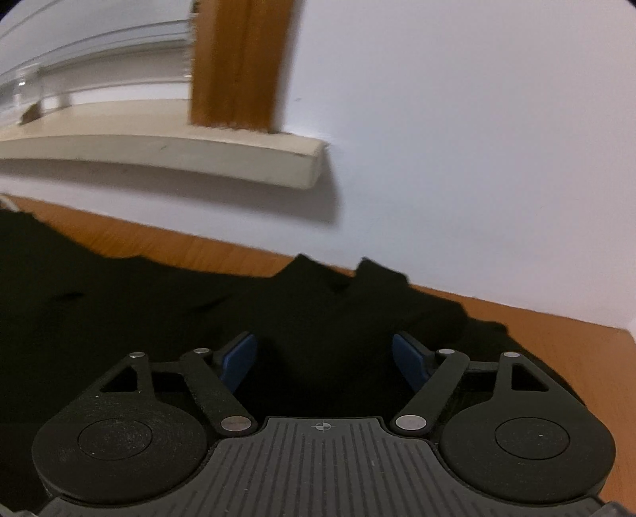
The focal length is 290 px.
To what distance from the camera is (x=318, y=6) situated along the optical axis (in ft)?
0.46

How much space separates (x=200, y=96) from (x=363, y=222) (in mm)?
157

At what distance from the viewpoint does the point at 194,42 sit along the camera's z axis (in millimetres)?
154

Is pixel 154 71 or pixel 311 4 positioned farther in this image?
pixel 154 71

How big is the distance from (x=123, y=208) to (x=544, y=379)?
34.3 centimetres

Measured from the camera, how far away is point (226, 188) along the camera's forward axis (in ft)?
0.77

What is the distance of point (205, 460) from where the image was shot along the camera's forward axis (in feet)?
0.15

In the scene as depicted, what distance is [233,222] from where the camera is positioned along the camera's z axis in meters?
0.25

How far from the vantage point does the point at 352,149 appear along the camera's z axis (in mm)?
202

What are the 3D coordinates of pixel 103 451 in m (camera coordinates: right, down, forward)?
(-0.043, 0.037, 0.039)

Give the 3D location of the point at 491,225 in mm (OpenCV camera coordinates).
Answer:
(140, -31, 221)

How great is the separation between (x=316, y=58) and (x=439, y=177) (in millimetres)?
121

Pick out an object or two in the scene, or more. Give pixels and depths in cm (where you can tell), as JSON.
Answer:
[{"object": "white wall", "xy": [477, 158], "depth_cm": 19.1}, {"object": "black garment", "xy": [158, 310]}]

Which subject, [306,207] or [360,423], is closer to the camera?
[360,423]

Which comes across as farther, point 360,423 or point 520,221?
point 520,221

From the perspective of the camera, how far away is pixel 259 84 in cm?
17.4

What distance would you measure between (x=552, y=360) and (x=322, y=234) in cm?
25.2

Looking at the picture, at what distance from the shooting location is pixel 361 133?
194 millimetres
